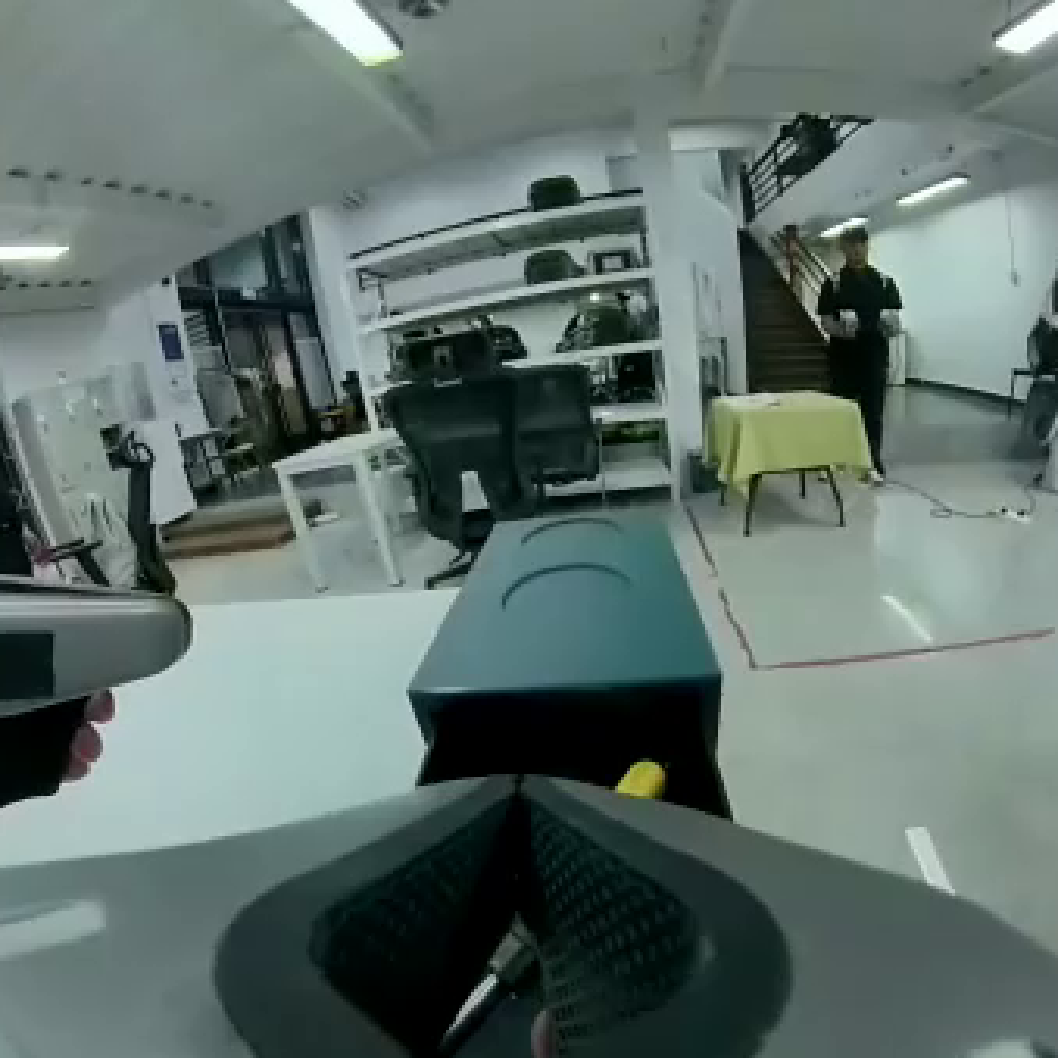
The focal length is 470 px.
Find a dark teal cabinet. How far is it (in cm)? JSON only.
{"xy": [572, 613], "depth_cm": 27.1}
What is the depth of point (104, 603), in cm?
12.0
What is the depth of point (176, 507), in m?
4.285
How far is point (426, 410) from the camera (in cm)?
166.1
